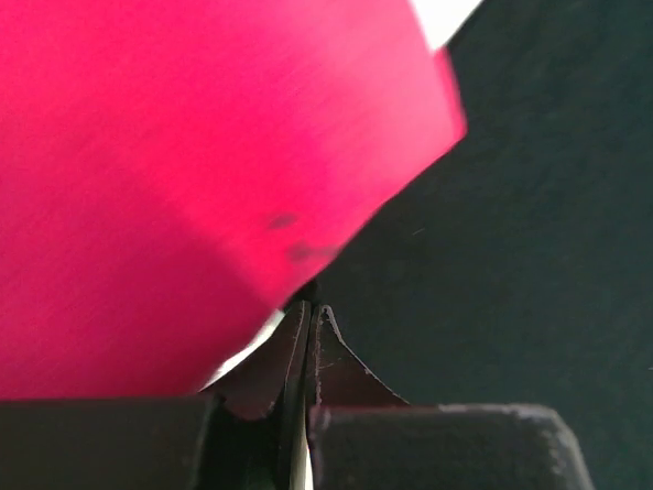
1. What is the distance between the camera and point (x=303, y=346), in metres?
0.105
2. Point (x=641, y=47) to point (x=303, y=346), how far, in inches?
10.1
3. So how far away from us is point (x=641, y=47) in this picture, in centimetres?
23.0
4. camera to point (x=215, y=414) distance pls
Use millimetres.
38
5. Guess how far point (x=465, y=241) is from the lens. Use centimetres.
21.6
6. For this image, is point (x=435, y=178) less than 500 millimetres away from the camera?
Yes
